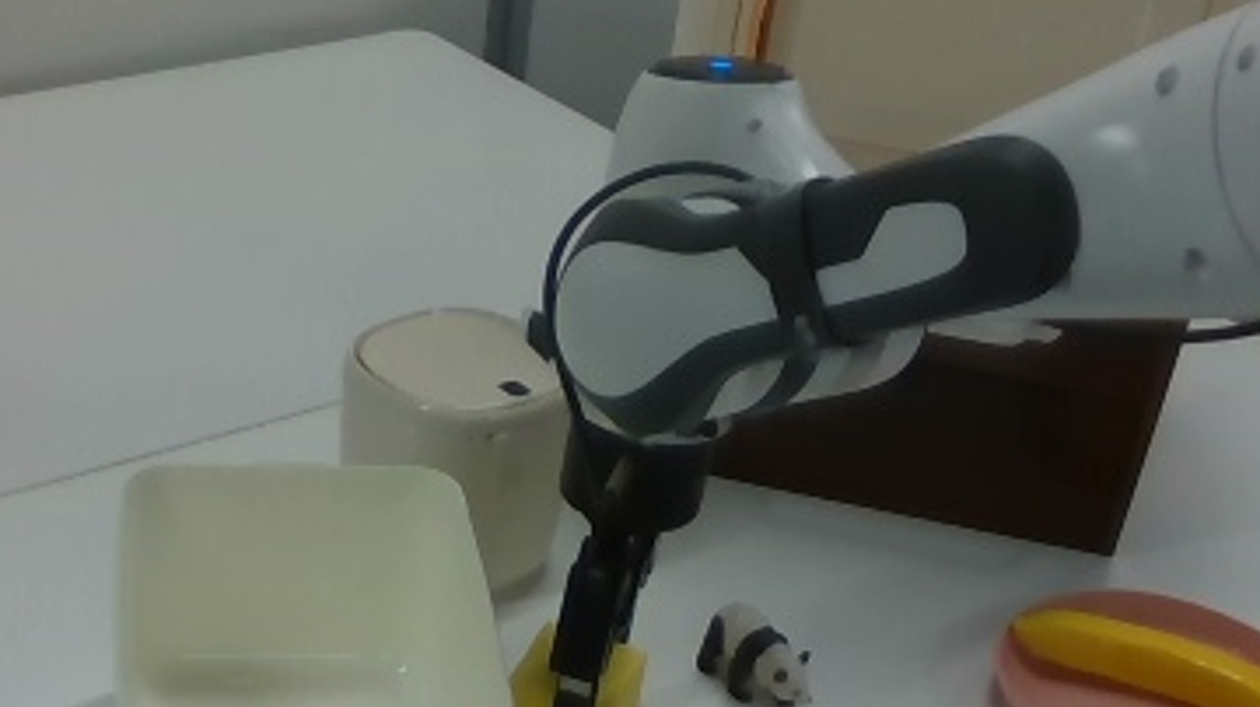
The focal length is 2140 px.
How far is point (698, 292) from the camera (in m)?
0.859
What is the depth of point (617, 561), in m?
1.077
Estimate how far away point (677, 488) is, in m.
1.063
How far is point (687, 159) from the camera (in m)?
0.972
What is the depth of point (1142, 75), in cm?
75.2
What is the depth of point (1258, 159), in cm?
70.8
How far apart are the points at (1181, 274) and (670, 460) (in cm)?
34.3
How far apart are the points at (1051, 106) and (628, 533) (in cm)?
36.3
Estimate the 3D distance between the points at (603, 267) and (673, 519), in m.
0.216
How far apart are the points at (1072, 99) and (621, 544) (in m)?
0.374
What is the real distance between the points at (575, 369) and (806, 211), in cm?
13.7
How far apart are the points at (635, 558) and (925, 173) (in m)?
0.359
